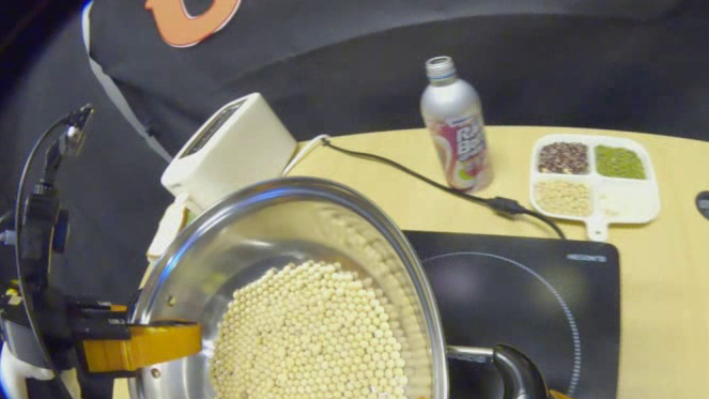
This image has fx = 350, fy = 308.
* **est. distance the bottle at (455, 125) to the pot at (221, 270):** 276 millimeters
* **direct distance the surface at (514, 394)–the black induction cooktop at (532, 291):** 171 millimeters
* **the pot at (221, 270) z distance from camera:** 270 millimeters
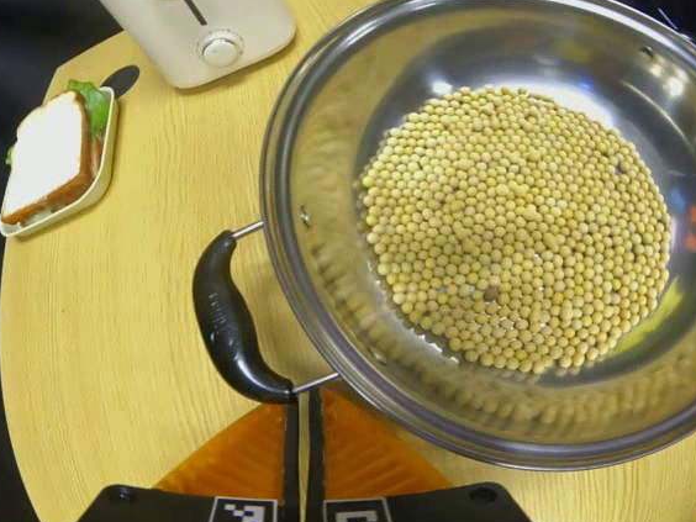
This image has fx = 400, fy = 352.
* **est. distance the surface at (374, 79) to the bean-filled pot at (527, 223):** 119 millimeters
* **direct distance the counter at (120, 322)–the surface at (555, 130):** 298 millimeters
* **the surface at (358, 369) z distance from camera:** 125 millimeters
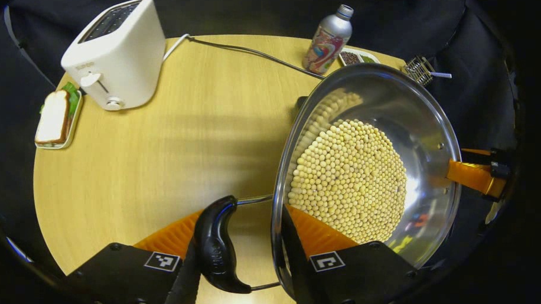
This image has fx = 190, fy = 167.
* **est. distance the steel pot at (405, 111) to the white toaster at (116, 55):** 385 millimeters
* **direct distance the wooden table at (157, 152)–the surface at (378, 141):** 319 millimeters
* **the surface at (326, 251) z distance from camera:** 87 millimeters
